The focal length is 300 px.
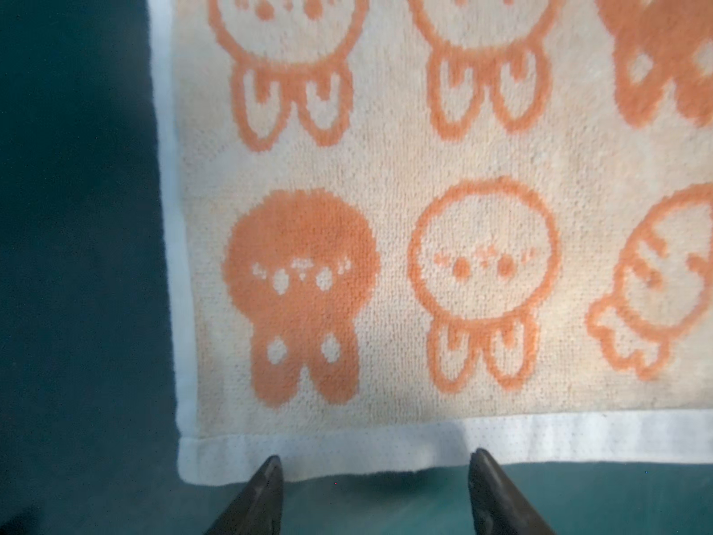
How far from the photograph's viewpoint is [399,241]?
9.9 cm

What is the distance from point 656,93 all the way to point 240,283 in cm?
14.4

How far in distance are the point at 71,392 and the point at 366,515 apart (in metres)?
0.112

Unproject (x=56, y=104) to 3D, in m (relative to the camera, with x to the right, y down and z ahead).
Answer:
(-0.096, -0.049, 0.107)

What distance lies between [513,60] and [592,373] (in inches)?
3.91

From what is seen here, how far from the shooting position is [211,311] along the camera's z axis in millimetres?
102

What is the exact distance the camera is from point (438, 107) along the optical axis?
0.320 feet

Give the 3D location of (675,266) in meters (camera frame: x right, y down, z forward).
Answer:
(0.106, 0.000, 0.093)

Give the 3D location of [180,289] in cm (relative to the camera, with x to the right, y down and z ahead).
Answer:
(-5.8, 0.7, 10.4)

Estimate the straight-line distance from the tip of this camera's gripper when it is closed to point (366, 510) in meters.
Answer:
0.028

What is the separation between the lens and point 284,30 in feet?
0.329

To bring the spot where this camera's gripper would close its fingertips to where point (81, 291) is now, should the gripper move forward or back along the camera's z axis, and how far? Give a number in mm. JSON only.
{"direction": "forward", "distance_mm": 18}

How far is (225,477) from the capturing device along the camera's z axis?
10.1cm

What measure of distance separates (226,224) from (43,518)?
12.2 cm

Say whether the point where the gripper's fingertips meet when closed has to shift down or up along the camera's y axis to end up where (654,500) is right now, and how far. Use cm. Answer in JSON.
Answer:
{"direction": "down", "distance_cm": 2.2}

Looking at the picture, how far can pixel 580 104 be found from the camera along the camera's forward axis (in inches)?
3.71

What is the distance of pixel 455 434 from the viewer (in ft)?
0.321

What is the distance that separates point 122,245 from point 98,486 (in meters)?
0.082

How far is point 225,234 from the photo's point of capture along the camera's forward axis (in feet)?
0.334

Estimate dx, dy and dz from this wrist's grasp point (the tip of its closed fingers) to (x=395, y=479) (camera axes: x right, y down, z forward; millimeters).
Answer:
(9, 13, 12)

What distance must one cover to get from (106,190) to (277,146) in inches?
2.31

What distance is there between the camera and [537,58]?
0.312ft
